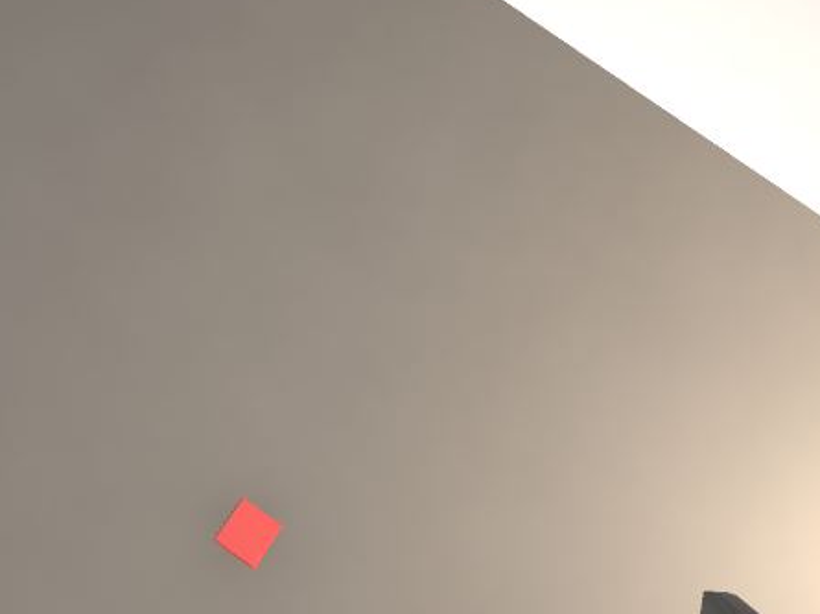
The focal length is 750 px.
Q1. The cube near x=246, y=531 sideways from the fingers: how far in cm?
A1. 3.8cm to the left

Q2. The point at x=113, y=590 sideways from the fingers: how far in cm?
A2. 9.8cm to the left

Q3. The point at x=695, y=227 sideways from the fingers: how far in cm?
A3. 21.1cm to the right

Q4. The point at x=489, y=495 sideways from the fingers: how far in cm?
A4. 7.8cm to the right

Q5. What forward advance puts the fingertips level with the cube near x=246, y=531 in cm?
A5. roughly 20.0cm

Q6. what's the forward distance to the point at x=489, y=495 from the fingertips along the tool axis
Give it in cm.
A6. roughly 24.2cm

